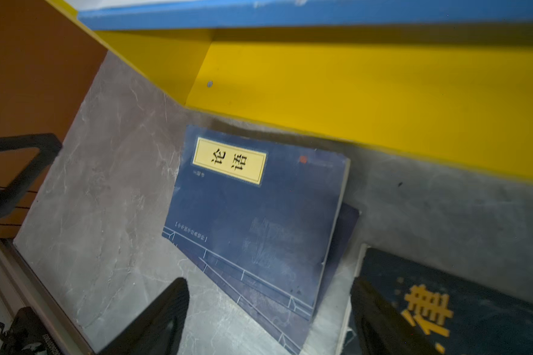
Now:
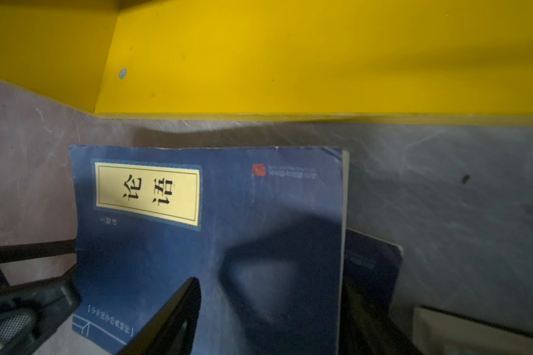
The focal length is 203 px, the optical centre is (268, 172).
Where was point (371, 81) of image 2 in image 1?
[361, 124]
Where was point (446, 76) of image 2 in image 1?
[398, 130]
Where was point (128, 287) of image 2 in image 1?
[203, 212]
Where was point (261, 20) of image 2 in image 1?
[307, 74]
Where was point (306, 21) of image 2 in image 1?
[333, 83]
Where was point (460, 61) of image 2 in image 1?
[406, 124]
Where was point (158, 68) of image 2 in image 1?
[235, 86]
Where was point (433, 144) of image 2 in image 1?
[388, 163]
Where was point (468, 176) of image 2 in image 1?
[401, 183]
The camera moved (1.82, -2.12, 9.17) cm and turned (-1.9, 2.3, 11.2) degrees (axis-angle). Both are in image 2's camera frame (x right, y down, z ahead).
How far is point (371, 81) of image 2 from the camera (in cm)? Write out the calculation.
Match in image 1: (361, 124)
Lens distortion: small
Corrected for the turn = (361, 124) rotated by (1.9, -2.3, -11.2) degrees = (341, 101)
Parallax in x = 341 − 371 = -30 px
Pixels from centre = 341 − 268 = 73 px
Depth = (focal length × move right − pixels from centre × move ahead) ÷ parallax = (203 × 1.82 − 73 × 9.17) ÷ (-30) = (369.46 − 669.41) ÷ (-30) = -299.95 ÷ (-30) = 10.0 cm
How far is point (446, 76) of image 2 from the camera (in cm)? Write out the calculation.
Match in image 1: (398, 130)
Lens distortion: small, but non-square pixels can throw off triangulation
Estimated depth ≈ 9.3 cm
